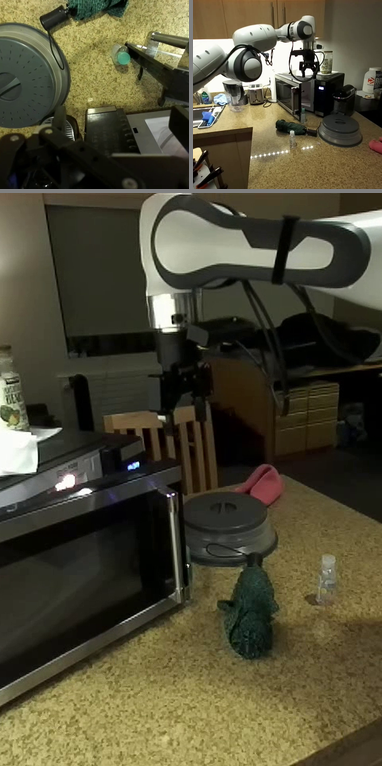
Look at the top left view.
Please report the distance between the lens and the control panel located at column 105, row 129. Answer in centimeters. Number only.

40.2

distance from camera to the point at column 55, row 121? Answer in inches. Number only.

5.1

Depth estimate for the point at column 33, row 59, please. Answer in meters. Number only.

0.394

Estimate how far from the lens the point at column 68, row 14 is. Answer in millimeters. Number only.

422

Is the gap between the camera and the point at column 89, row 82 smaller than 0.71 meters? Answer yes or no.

yes

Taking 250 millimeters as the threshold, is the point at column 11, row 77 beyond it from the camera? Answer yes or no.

yes

